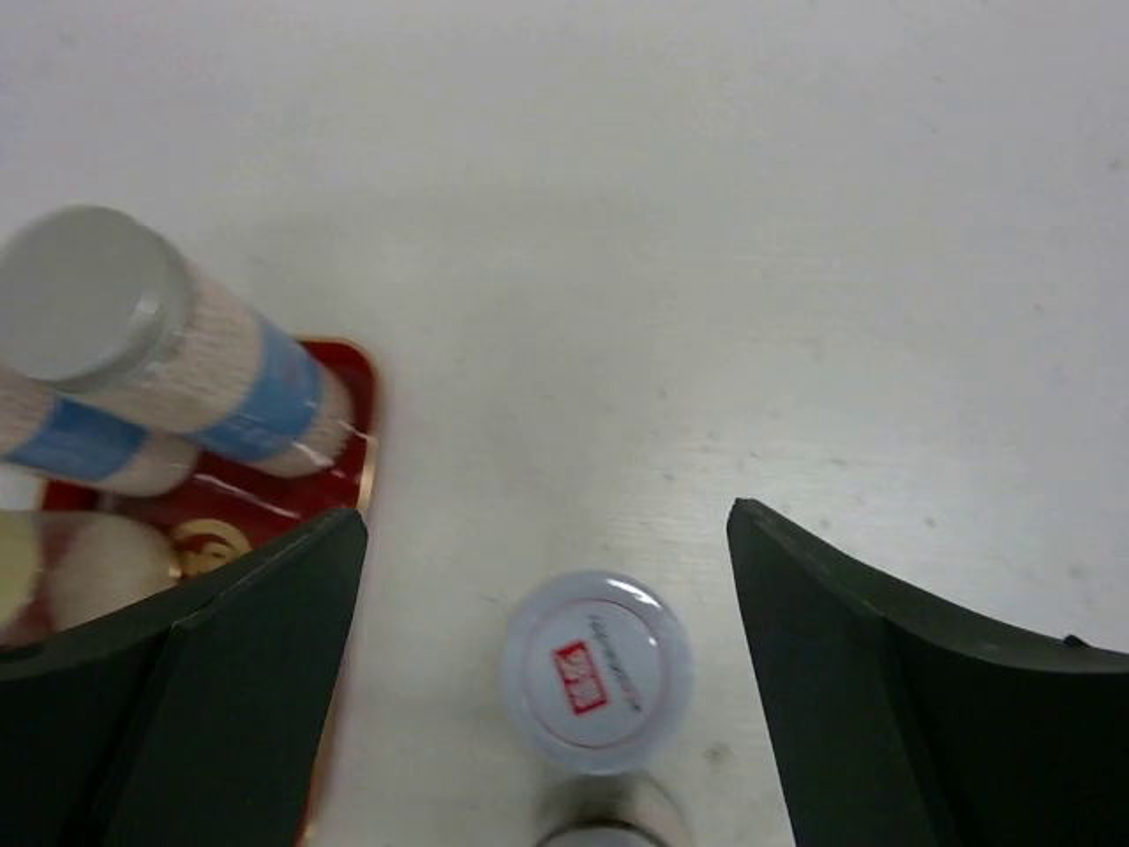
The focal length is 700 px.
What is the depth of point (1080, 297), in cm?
32.4
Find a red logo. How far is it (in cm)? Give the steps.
Pixel: (577, 671)
Edges: (567, 644), (592, 710)
Size in pixels = sqrt((592 - 567)^2 + (710 - 644)^2) = 71 px
Real size: about 2.1 cm
Depth = focal length * real size / size in pixels = 700 * 2.1 / 71 = 20.7 cm
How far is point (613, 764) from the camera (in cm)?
20.8
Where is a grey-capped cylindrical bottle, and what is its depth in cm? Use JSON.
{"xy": [112, 318], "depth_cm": 20.2}
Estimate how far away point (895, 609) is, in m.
0.085
